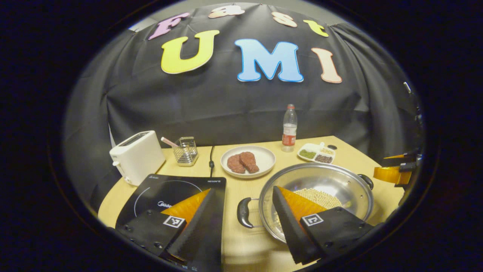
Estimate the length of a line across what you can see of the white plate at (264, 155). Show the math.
True size ≈ 21.4 cm
Edges: (220, 161), (274, 161)
Size in the image = 274 - 220 = 54 px
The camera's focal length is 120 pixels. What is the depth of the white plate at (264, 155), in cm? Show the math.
Distance from the camera = focal length · true size / size in the image = 120 · 21.4 / 54 = 47.6 cm
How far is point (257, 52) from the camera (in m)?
0.475
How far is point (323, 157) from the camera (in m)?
0.415
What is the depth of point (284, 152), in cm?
52.9
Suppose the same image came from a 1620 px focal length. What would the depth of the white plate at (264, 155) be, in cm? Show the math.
Distance from the camera = focal length · true size / size in the image = 1620 · 21.4 / 54 = 642.0 cm
